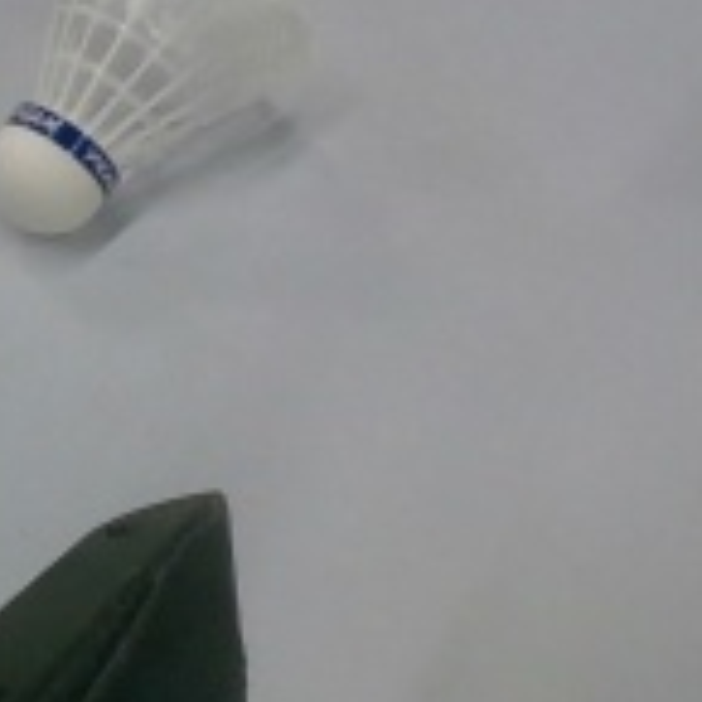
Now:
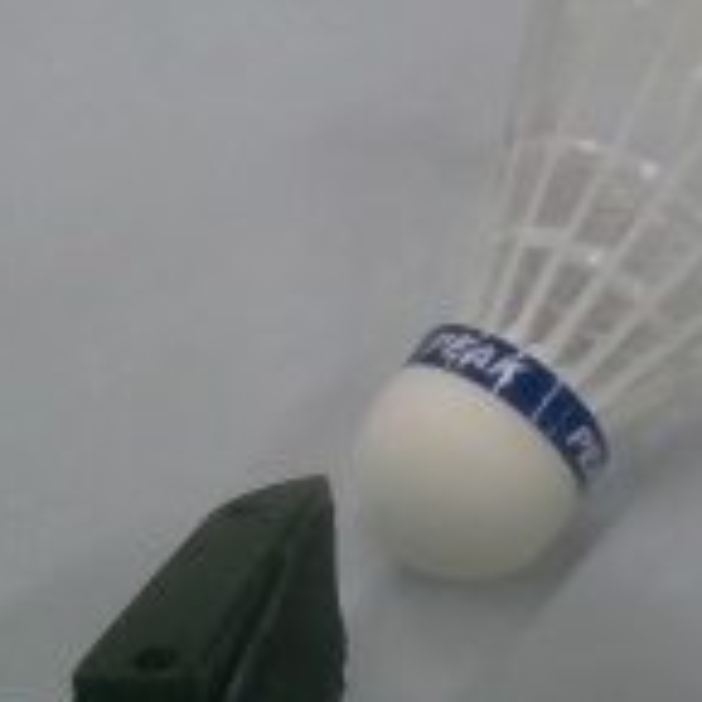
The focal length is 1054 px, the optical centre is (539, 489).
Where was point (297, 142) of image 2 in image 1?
out of view
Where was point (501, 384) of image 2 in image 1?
[51, 133]
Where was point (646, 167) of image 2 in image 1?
[113, 21]
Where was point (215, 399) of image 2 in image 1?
out of view
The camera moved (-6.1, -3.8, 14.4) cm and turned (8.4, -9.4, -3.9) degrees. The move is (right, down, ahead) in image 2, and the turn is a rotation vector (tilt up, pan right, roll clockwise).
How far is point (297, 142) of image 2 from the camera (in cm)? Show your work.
Match in image 1: out of view, so can't triangulate
Estimated depth ≈ 16.1 cm
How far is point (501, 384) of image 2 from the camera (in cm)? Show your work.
Match in image 1: (51, 133)
Lens distortion: small
Corrected for the turn = (51, 133) rotated by (-8.4, 9.4, 3.9) degrees = (279, 290)
Parallax in x = 279 - 501 = -222 px
Pixels from centre = 279 - 539 = -260 px
Depth = (focal length × move right - pixels from centre × move ahead) / parallax = (1054 × (-6.1) - (-260) × 14.4) / (-222) = (-6429.4 - (-3744)) / (-222) = -2685.4 / (-222) = 12.1 cm
